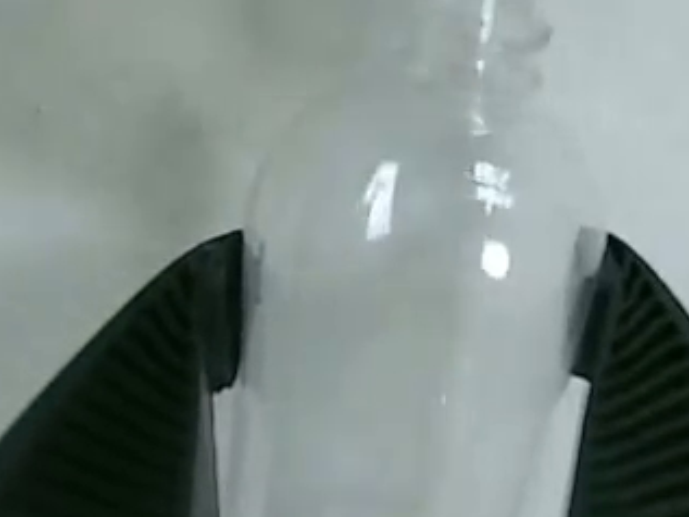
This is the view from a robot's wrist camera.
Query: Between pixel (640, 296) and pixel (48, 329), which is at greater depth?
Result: Pixel (48, 329)
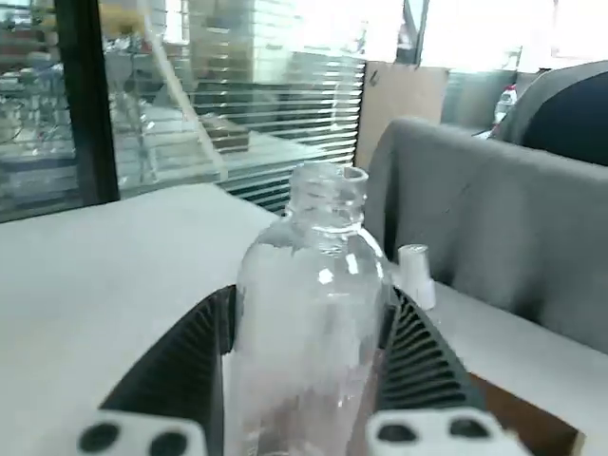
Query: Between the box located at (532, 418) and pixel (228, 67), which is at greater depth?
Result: Pixel (228, 67)
